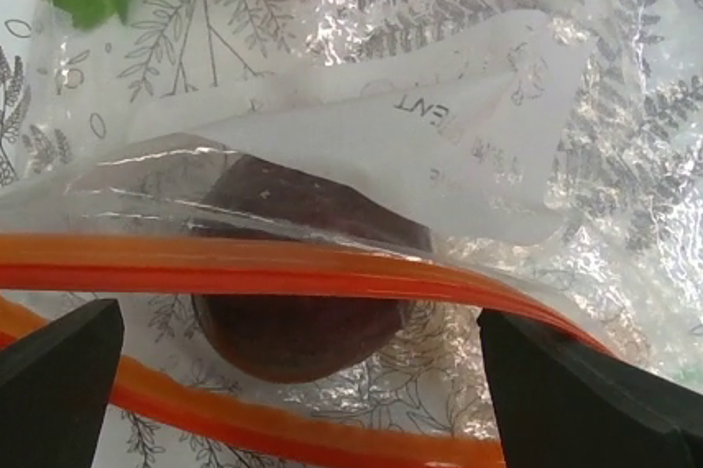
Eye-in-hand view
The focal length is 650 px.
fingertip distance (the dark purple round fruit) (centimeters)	0.9
